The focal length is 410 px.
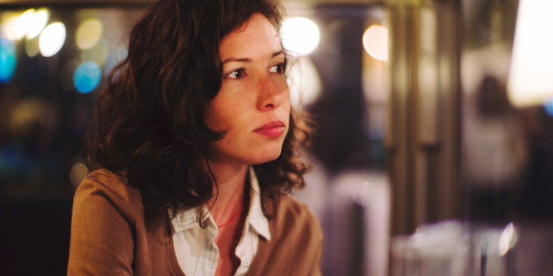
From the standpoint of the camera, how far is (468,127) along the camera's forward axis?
1409mm

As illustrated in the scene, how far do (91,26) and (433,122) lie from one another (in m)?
2.82

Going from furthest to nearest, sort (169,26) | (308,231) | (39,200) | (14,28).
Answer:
(39,200), (14,28), (308,231), (169,26)

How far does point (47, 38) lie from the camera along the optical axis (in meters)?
2.58

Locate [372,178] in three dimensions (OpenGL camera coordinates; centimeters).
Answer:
(67, -28, -288)

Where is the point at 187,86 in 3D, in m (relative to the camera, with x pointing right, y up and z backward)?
(-0.17, 0.10, -0.78)

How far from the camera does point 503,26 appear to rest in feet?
3.54

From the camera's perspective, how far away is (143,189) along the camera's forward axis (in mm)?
842

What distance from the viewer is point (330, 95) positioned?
2959mm

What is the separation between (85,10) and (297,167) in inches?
30.5

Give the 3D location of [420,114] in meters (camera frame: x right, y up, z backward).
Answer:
(0.51, 0.09, -1.46)

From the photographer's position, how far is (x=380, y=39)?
2596 millimetres

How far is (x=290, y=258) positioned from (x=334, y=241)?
5.41 feet

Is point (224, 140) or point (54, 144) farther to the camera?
point (54, 144)

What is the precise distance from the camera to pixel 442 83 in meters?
1.48

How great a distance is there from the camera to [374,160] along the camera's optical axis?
3.03 metres

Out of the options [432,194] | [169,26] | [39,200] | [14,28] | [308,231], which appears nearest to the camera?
[169,26]

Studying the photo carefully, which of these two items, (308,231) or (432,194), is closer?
(308,231)

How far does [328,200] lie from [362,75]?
103 centimetres

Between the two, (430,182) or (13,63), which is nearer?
(430,182)

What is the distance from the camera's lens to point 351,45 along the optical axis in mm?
2938

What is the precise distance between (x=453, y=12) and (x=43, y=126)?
276 cm

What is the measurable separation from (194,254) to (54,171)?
2507 millimetres
